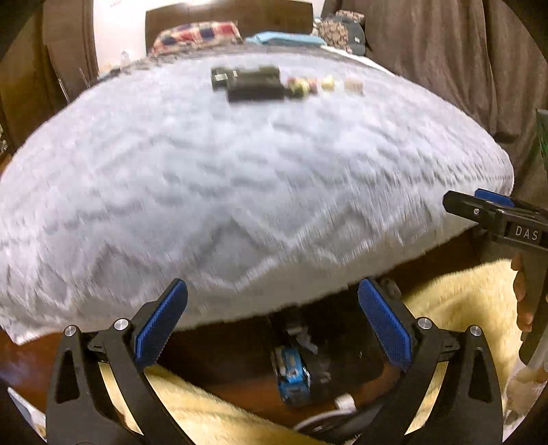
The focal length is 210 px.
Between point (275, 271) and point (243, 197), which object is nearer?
point (243, 197)

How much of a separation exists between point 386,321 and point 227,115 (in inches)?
8.66

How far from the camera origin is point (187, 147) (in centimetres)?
15.9

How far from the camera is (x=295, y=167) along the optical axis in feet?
0.524

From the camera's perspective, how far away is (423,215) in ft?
0.639

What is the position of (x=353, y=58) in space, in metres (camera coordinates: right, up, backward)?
(0.522, 1.069, -1.015)

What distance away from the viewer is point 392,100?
30.2cm

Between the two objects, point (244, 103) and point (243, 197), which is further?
point (244, 103)

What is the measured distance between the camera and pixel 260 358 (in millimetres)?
448

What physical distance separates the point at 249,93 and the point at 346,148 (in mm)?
139

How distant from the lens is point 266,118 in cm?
19.7

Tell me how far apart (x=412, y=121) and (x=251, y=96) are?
242 mm

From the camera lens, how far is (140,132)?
17.3 cm

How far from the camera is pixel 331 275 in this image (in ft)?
0.670

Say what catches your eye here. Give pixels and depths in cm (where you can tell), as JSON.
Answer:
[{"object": "crumpled white tissue", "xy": [303, 337], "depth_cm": 49.2}, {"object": "blue wrapper", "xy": [293, 373], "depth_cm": 42.3}, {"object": "fluffy grey blanket", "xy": [239, 188], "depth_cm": 14.7}, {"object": "dark bin", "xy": [346, 346]}, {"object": "white cable", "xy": [342, 401]}]

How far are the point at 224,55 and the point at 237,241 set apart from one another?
947mm

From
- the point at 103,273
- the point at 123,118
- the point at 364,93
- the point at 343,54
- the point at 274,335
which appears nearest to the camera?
the point at 103,273

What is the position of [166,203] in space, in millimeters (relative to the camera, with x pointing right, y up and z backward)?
(-74, 12, -133)
